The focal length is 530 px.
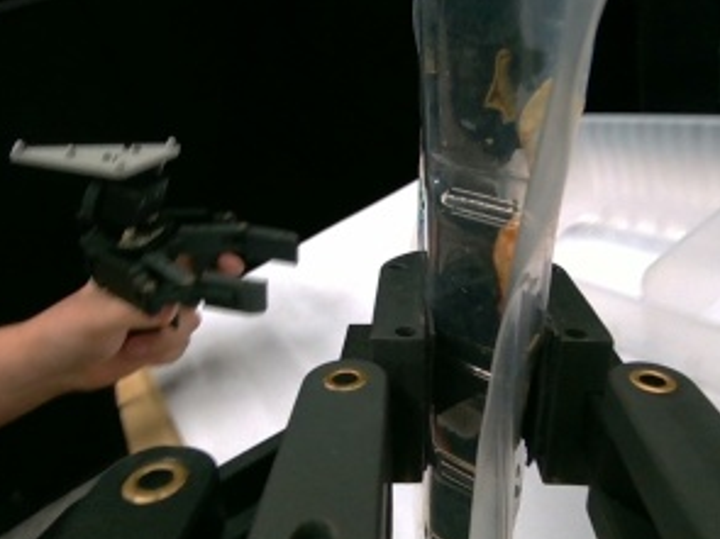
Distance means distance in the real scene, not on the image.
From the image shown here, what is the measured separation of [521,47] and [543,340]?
0.139 ft

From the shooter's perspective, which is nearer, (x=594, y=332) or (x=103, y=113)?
(x=594, y=332)

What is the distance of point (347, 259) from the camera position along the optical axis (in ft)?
1.818

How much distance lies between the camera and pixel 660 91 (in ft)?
4.873

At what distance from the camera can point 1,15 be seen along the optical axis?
1.016 metres

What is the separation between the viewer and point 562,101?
64 millimetres

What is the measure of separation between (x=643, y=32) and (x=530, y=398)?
1709 millimetres

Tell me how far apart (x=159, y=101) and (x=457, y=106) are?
3.861ft

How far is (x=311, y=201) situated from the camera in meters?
1.271

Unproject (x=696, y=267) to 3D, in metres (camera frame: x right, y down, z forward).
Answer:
(0.190, -0.002, 0.278)

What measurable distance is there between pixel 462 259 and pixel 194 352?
45.5 centimetres

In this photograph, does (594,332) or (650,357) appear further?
(650,357)

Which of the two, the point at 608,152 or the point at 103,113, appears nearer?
the point at 608,152

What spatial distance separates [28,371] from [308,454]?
16.68 inches

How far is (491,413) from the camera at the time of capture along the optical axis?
77 millimetres

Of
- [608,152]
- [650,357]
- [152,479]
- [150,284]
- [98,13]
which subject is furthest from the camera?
[98,13]

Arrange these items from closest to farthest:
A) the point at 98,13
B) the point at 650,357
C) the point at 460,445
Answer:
the point at 460,445, the point at 650,357, the point at 98,13

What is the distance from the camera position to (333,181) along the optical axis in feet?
4.190

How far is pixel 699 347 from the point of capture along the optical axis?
24.1 centimetres

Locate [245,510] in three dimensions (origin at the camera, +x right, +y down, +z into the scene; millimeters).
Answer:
(-14, 29, 66)

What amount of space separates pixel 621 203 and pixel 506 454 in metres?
0.387

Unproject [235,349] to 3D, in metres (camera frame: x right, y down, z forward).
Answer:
(-0.105, 0.070, 0.472)

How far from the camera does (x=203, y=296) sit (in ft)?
1.127
